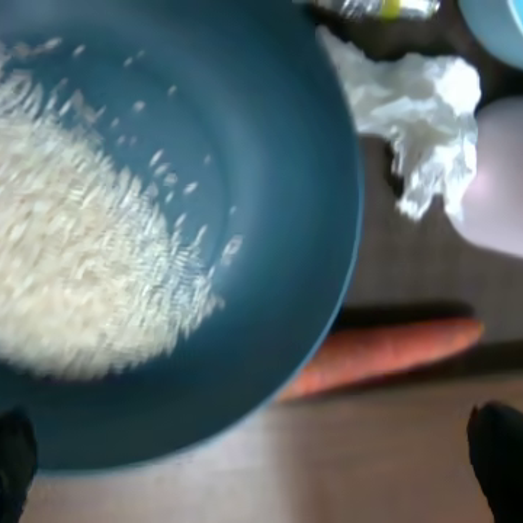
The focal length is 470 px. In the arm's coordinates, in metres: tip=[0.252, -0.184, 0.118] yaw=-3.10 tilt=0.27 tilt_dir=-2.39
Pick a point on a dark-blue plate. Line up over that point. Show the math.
Dark-blue plate: at (275, 132)
Spot straight below the gripper: (190, 261)
Error right in the picture ≈ 0.034 m
Error up in the picture ≈ 0.056 m
Picture right, in the arm's axes = (cos(yaw), sin(yaw)) = (cos(-3.10), sin(-3.10)) = (-0.999, -0.042)
Picture up, in the arm's axes = (-sin(yaw), cos(yaw)) = (0.042, -0.999)
Move = error right × picture right + error up × picture up = 0.034 × (-0.999, -0.042) + 0.056 × (0.042, -0.999) = (-0.032, -0.057) m
Target = tip + move = (0.252, -0.184) + (-0.032, -0.057) = (0.220, -0.241) m
Length of the move = √((-0.032)² + (-0.057)²) = 0.065 m
Lined up to begin with (within 0.02 m)? 0.065 ≥ 0.02, so no
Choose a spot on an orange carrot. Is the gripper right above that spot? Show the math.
Orange carrot: at (384, 356)
Spot straight below the gripper: (190, 261)
Error right in the picture ≈ 0.092 m
Error up in the picture ≈ -0.049 m
Picture right, in the arm's axes = (cos(yaw), sin(yaw)) = (cos(-3.10), sin(-3.10)) = (-0.999, -0.042)
Picture up, in the arm's axes = (-sin(yaw), cos(yaw)) = (0.042, -0.999)
Move = error right × picture right + error up × picture up = 0.092 × (-0.999, -0.042) + (-0.049) × (0.042, -0.999) = (-0.094, 0.045) m
Target = tip + move = (0.252, -0.184) + (-0.094, 0.045) = (0.158, -0.139) m
Length of the move = √((-0.094)² + 0.045²) = 0.104 m
Lined up (within 0.02 m)? 0.104 ≥ 0.02, so no
